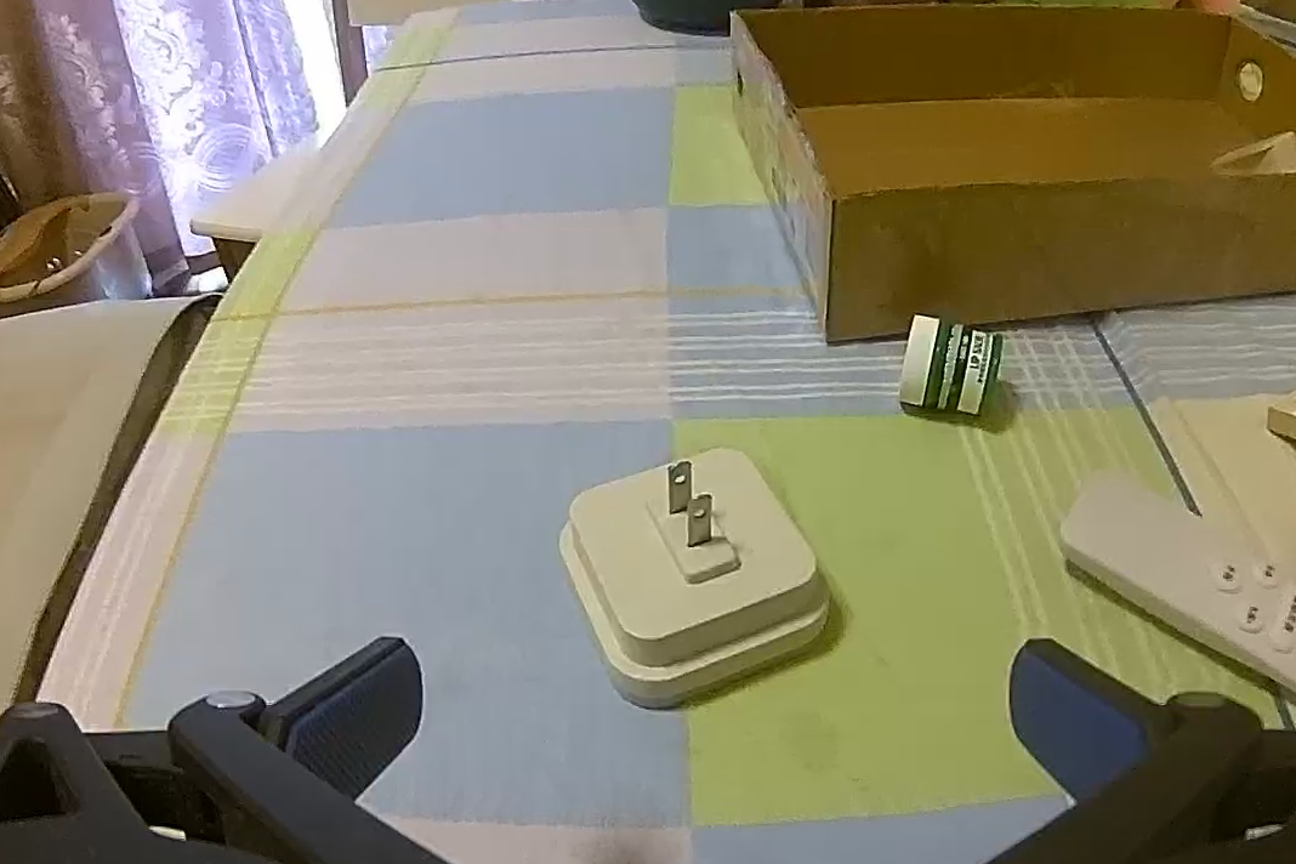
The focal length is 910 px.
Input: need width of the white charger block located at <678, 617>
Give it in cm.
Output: 6.1
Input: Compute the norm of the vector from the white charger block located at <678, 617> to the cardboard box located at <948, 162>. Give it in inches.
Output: 12.3
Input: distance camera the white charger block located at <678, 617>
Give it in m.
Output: 0.224
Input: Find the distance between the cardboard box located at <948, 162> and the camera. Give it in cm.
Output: 44.4
